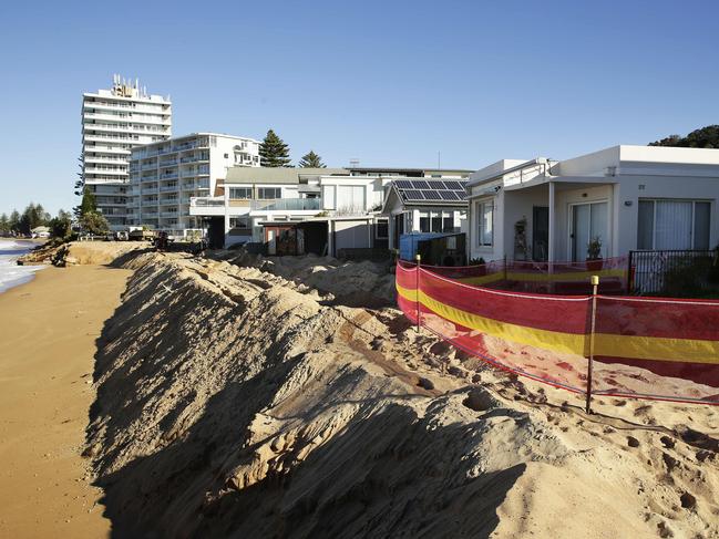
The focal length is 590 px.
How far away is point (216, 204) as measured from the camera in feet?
167

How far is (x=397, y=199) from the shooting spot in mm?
31031

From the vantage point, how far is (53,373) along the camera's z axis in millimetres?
13938

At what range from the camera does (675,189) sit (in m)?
15.3

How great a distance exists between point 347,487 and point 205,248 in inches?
1840

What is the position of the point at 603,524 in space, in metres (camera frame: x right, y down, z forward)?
(1.53, 1.60, 3.70)

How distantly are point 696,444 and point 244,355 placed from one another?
7.11 m

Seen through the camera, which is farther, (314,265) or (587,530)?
(314,265)

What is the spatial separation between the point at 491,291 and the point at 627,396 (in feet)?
6.97

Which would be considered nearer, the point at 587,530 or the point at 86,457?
the point at 587,530

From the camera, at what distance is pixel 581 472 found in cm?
432

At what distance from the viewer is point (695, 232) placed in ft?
51.1

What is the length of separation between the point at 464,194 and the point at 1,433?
24.5 meters

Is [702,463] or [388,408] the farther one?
[388,408]

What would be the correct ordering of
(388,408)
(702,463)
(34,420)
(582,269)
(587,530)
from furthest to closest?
(582,269) → (34,420) → (388,408) → (702,463) → (587,530)

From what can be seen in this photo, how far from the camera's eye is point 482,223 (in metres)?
21.9

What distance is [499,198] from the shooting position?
19453 mm

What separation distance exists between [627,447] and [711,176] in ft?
42.3

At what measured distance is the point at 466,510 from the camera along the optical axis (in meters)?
4.02

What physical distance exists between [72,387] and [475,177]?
15580 millimetres

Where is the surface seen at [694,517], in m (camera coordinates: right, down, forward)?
(2.39, 1.77, 4.20)

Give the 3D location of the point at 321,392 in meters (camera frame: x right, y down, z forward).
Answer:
(-0.50, 1.62, 7.74)

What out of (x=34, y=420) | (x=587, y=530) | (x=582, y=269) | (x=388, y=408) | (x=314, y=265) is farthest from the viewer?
(x=314, y=265)
